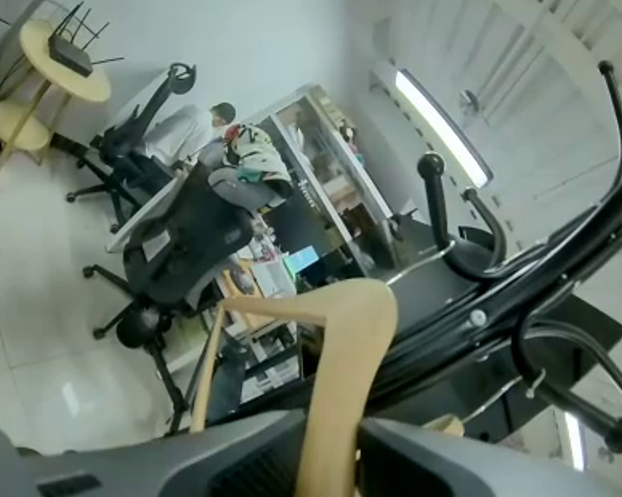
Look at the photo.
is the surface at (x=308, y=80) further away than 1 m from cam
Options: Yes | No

Yes

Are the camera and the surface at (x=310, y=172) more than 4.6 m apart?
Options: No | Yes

No

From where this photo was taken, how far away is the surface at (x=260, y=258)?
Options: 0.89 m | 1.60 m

1.60 m

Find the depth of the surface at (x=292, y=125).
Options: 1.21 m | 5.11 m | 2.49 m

2.49 m

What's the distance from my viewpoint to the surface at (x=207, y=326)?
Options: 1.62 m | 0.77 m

1.62 m

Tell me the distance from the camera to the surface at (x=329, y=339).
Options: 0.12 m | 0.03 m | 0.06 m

0.12 m

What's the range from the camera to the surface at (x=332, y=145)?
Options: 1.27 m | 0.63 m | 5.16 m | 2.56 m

2.56 m

